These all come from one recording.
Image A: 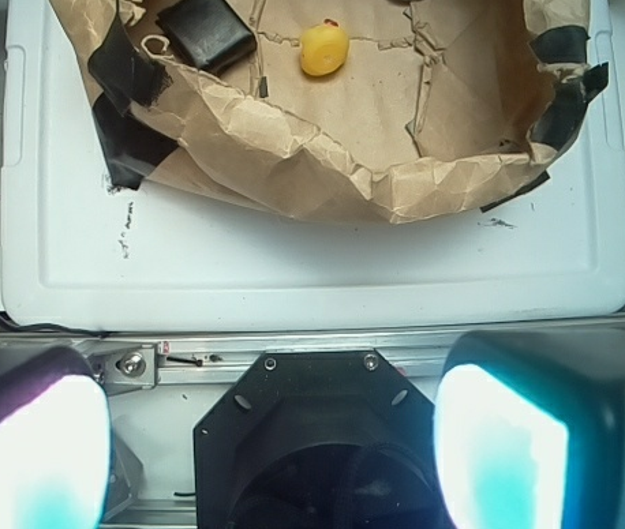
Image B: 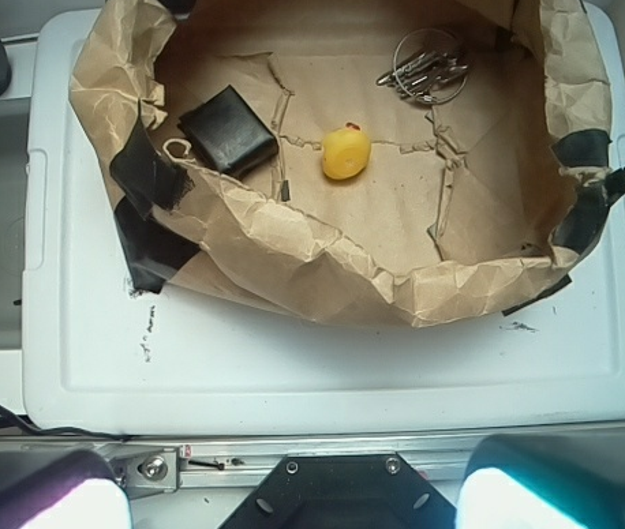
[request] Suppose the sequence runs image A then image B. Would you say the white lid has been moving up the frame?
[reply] no
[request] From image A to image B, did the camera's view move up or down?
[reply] up
